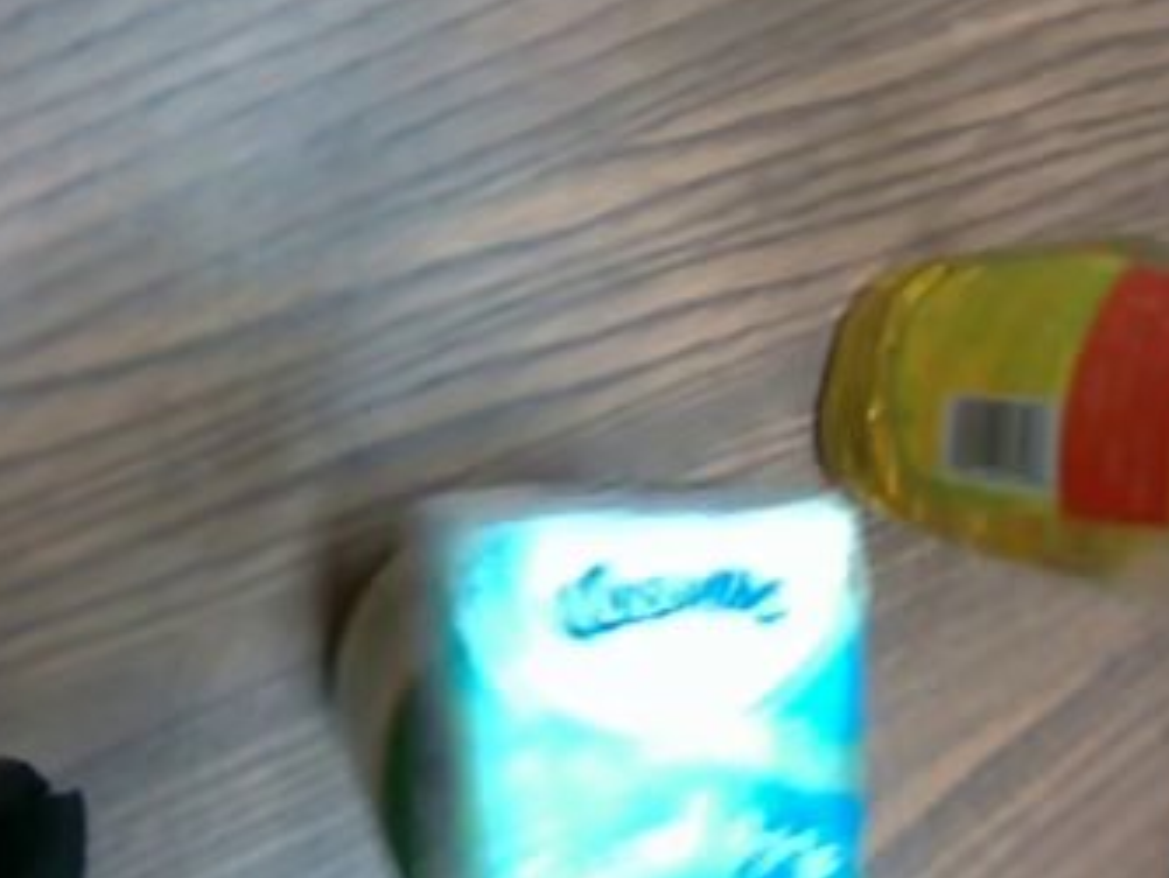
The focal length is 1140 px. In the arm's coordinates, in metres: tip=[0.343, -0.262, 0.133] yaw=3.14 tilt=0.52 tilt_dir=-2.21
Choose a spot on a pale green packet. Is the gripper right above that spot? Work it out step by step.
Pale green packet: at (600, 666)
Spot straight below the gripper: (502, 725)
Gap right in the picture ≈ 0.011 m
Gap up in the picture ≈ 0.006 m
Picture right, in the arm's axes = (cos(yaw), sin(yaw)) = (cos(3.14), sin(3.14)) = (-1.000, 0.002)
Picture up, in the arm's axes = (-sin(yaw), cos(yaw)) = (-0.002, -1.000)
Move = gap right · picture right + gap up · picture up = 0.011 · (-1.000, 0.002) + 0.006 · (-0.002, -1.000) = (-0.011, -0.006) m
Target = tip + move = (0.343, -0.262) + (-0.011, -0.006) = (0.332, -0.268) m
Distance to move = √((-0.011)² + (-0.006)²) = 0.013 m
Lined up (within 0.02 m)? 0.013 < 0.02, so yes
